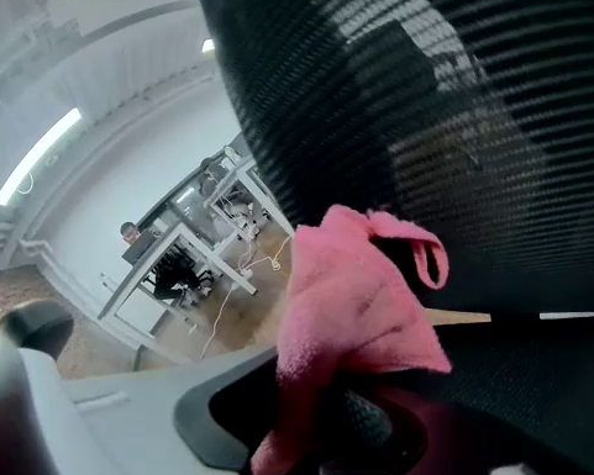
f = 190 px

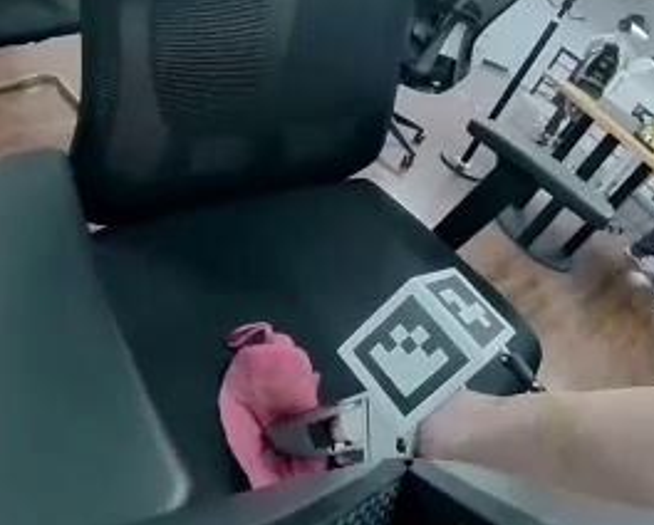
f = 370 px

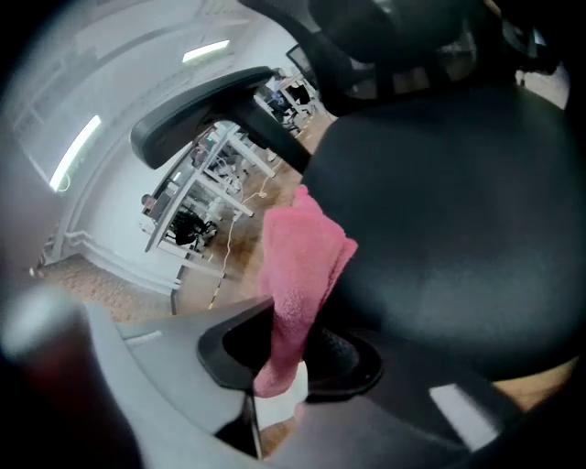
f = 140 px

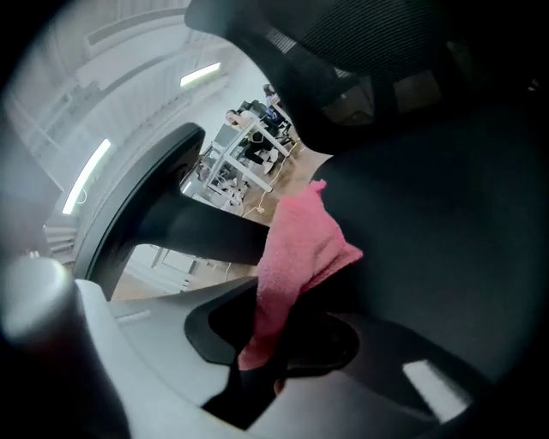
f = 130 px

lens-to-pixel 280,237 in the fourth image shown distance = 8.5 cm
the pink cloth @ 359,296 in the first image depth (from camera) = 8.0 cm
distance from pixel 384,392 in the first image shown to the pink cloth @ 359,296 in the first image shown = 4.4 cm
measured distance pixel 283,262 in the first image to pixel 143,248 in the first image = 135.8 cm
